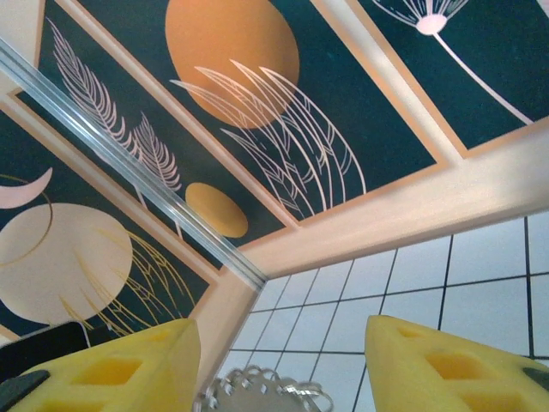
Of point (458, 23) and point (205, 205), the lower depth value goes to point (458, 23).
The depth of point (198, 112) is 617 mm.
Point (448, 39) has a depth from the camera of 373 mm.
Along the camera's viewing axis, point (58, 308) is 663 mm out.
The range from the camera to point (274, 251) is 829 mm.
